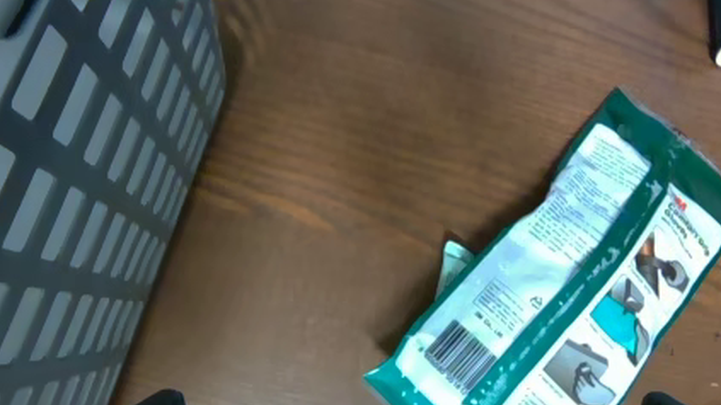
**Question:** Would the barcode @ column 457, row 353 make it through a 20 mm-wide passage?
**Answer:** No

